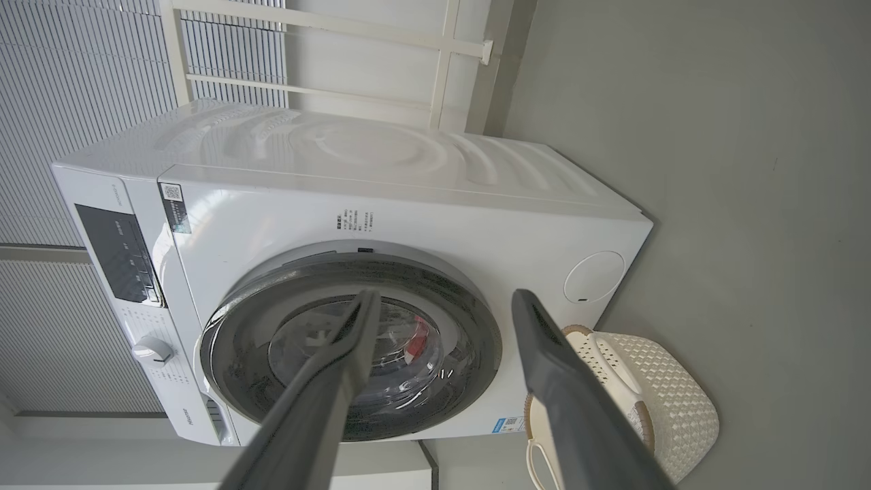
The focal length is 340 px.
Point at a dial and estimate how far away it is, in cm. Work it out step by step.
Location: (154, 350)
Endpoints: (137, 342), (167, 361)
Size in the image = sqrt((167 - 137)**2 + (361 - 342)**2) = 36 px
Physical size ~ 5.3 cm
Distance = focal length * physical size / size in the image = 340 * 5.3 / 36 = 50.1 cm
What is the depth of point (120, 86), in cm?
110.9
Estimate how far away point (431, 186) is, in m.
0.493
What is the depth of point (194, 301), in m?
0.488
